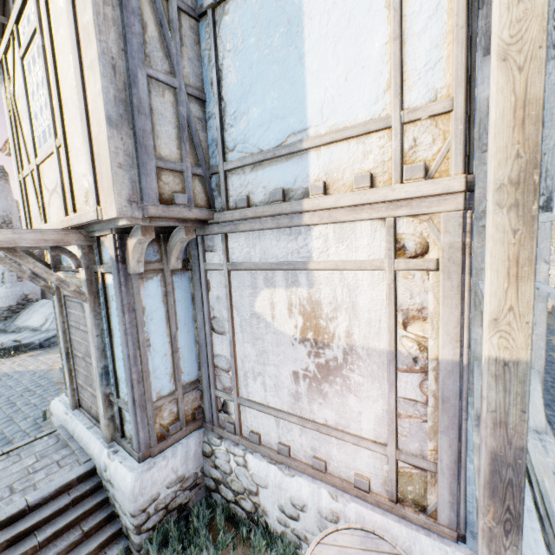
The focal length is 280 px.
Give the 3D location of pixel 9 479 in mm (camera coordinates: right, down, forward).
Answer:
(-3563, 2688, 3684)

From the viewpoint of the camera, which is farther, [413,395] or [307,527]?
[307,527]

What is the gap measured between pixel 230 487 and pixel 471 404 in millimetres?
3764

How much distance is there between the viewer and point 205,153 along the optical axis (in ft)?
11.3

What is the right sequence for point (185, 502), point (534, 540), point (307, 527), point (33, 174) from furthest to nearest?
point (33, 174), point (185, 502), point (307, 527), point (534, 540)

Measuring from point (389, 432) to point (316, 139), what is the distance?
288 cm

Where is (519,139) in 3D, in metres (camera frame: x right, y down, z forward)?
(1.55, -0.88, 1.77)

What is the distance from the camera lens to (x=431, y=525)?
2.52 m

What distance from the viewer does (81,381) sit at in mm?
4594

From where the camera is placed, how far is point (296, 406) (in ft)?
10.6

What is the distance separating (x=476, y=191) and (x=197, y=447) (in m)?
5.50

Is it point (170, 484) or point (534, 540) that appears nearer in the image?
point (534, 540)

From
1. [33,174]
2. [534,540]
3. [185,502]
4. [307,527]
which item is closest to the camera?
[534,540]

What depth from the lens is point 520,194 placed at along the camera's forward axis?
5.91 feet

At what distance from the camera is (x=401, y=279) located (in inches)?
96.3

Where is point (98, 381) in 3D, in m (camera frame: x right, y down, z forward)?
(-2.46, 1.42, 3.81)

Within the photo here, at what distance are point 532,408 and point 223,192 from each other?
16.4ft

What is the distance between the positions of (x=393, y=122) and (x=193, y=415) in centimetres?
439

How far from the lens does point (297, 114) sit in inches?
110

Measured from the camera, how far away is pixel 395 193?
2336 millimetres

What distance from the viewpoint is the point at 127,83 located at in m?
2.74

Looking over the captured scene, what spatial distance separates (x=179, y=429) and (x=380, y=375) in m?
2.90

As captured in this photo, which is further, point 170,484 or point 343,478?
point 170,484
